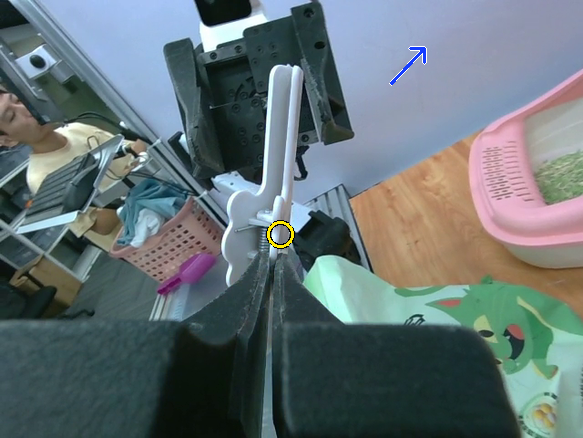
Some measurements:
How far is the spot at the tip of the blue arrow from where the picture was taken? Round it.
70 cm.

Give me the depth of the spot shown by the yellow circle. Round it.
14 cm.

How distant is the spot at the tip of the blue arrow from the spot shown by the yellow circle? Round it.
71 cm.

